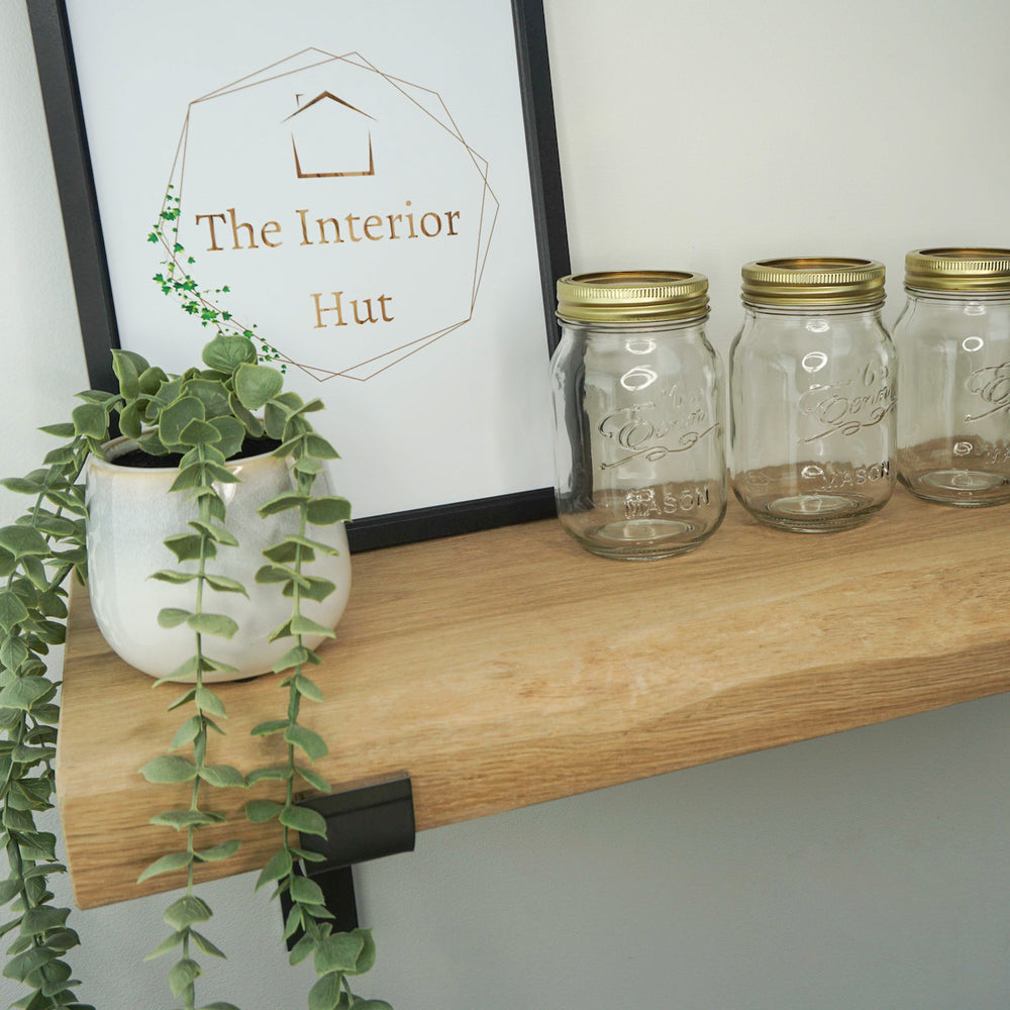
Report the point-to-point distance between the glass mason jar at pixel (638,415) and the white ceramic plant pot at pixel (144,551). -> The straight-line distance between the glass mason jar at pixel (638,415) and the white ceramic plant pot at pixel (144,551) is 232 mm.
Determine whether the white ceramic plant pot at pixel (144,551) is wider than 82 mm. Yes or no? -> yes
The length of the glass mason jar at pixel (638,415) is what? -> Lengthwise, the glass mason jar at pixel (638,415) comes in at around 136 mm.
Please work out how wide the glass mason jar at pixel (638,415) is. -> The real width of the glass mason jar at pixel (638,415) is roughly 79 mm.
What's farther from the viewpoint: the glass mason jar at pixel (638,415) or the white ceramic plant pot at pixel (144,551)? -> In this photo, of the glass mason jar at pixel (638,415) and the white ceramic plant pot at pixel (144,551), the more distant one is the glass mason jar.
